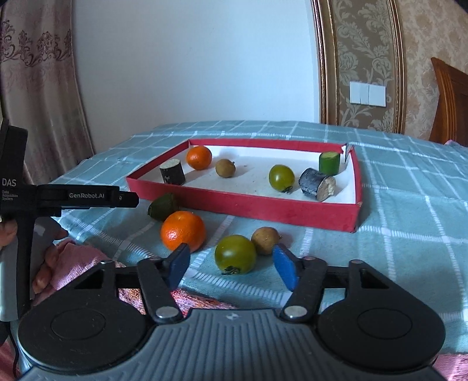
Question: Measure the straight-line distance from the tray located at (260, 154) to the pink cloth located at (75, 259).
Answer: 13.3 in.

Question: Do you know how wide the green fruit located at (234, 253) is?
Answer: 1.3 in.

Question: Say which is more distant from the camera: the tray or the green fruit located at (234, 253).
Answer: The tray.

